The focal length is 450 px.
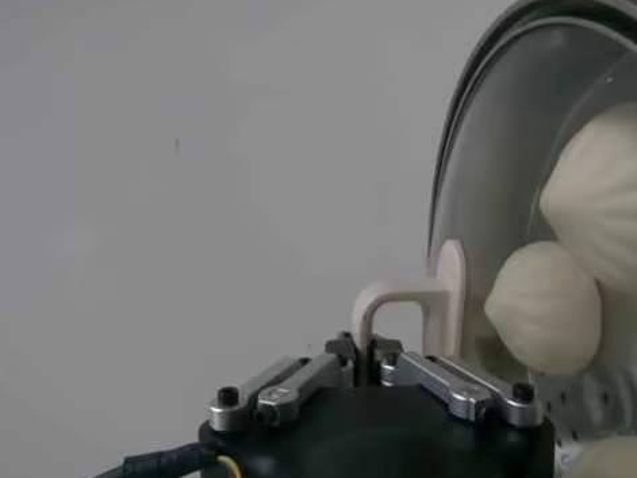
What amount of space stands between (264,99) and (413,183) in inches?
7.04

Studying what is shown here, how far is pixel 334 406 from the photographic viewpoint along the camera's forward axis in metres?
0.162

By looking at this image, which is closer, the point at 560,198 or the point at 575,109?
the point at 560,198

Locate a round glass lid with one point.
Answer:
[497, 149]

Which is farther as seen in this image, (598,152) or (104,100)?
(104,100)

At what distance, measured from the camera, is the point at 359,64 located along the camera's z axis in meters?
0.454

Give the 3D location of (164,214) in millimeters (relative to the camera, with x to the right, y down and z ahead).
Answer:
(-165, -26, 487)

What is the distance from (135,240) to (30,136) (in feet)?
0.496

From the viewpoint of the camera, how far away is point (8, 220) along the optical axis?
19.21 inches

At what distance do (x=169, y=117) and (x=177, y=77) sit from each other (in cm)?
4.1

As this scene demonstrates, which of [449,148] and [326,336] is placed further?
[326,336]

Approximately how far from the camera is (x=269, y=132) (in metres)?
0.470

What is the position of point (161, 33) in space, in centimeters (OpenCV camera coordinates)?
(-15.9, -20.8, 45.8)

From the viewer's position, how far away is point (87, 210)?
0.486m

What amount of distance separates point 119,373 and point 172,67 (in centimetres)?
33.9

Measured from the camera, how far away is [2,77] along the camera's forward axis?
468mm

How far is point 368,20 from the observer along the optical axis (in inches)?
17.60

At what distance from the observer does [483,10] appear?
445 mm
